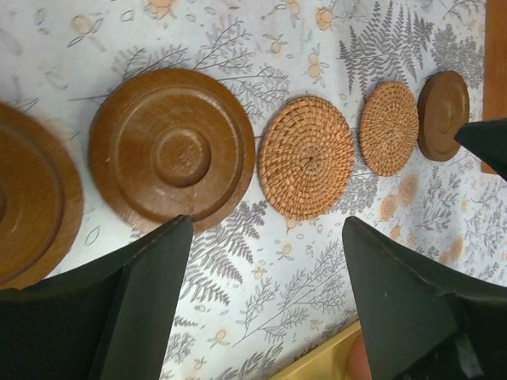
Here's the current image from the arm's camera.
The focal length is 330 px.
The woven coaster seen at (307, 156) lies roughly 14.3 cm from the fingertips.
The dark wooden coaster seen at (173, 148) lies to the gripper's left.
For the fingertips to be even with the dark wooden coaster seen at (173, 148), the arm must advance 7.1 cm.
